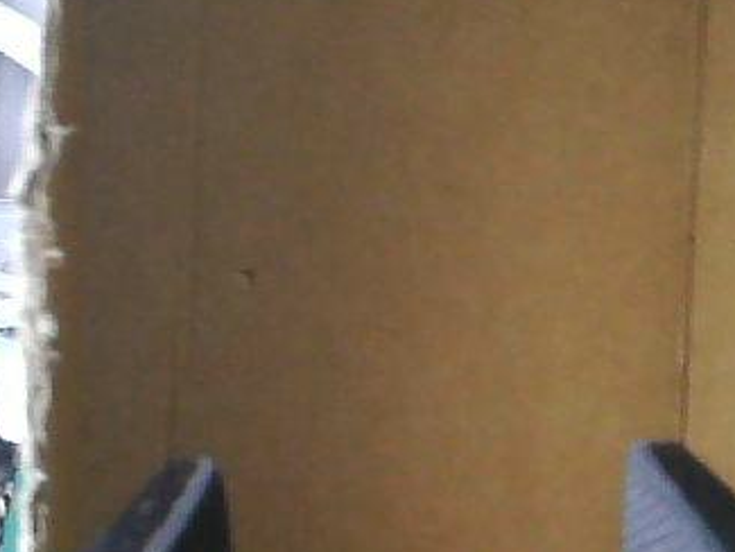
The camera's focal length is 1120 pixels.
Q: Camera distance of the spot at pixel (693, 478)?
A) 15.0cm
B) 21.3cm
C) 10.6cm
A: C)
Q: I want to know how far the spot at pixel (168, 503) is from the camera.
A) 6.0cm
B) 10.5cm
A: B)
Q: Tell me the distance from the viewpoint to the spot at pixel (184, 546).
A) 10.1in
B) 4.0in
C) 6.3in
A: B)
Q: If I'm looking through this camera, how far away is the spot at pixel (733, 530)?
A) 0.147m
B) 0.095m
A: B)
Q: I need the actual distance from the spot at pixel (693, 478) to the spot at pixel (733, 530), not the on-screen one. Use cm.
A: 1.1cm
